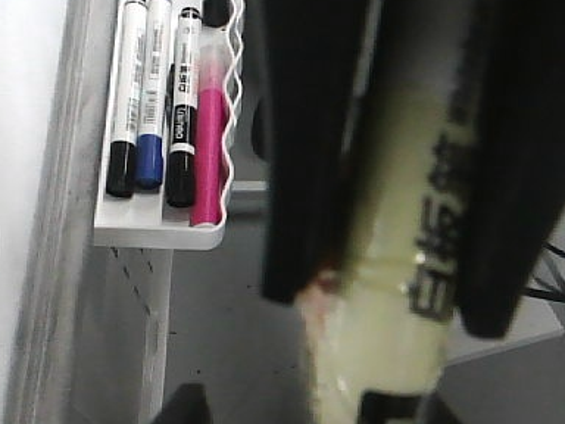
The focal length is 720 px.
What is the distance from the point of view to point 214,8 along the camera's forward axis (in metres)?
0.497

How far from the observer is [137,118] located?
45.6 cm

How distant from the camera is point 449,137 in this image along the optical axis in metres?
0.082

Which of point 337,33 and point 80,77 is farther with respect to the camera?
point 80,77

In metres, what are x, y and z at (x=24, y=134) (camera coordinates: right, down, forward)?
(-0.086, -0.026, 0.247)

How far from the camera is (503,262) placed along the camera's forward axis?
0.086 m

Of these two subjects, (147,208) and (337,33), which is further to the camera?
(147,208)

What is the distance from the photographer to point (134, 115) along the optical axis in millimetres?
457

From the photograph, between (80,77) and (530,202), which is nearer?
(530,202)

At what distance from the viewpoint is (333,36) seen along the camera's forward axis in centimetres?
7.4

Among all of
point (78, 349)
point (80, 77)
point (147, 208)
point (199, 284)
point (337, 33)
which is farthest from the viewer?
point (199, 284)

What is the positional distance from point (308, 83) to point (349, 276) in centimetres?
2.5

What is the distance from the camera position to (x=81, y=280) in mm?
239

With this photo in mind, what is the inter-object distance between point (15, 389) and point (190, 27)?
0.329m

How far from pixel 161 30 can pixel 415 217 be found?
0.434m

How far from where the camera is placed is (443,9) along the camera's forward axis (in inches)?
3.07

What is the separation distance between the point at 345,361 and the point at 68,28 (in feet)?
0.744

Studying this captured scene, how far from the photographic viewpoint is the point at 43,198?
245 mm

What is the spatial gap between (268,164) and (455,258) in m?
0.025

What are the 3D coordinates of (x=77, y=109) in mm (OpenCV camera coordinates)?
(-74, -37, 266)

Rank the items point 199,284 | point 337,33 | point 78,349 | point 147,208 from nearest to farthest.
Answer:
point 337,33 → point 78,349 → point 147,208 → point 199,284

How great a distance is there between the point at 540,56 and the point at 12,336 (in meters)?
0.184

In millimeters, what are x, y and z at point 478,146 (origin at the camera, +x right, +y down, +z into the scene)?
(23, -8, 83)
